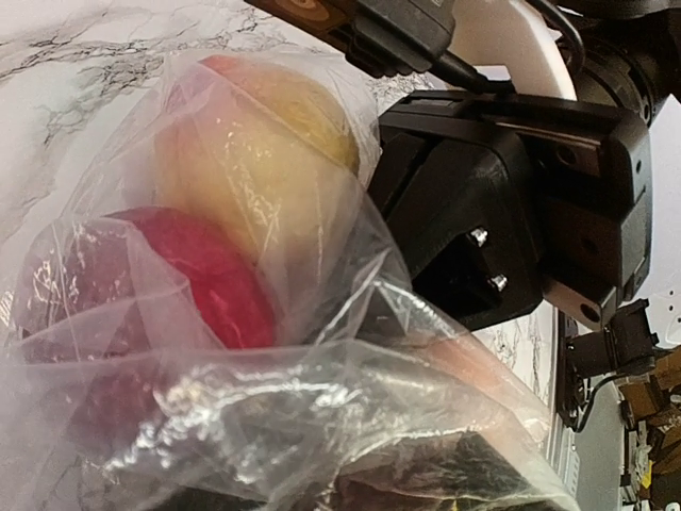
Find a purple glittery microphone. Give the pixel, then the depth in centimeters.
There isn't a purple glittery microphone in this view.
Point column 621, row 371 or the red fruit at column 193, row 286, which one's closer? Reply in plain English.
The red fruit at column 193, row 286, by the look of it.
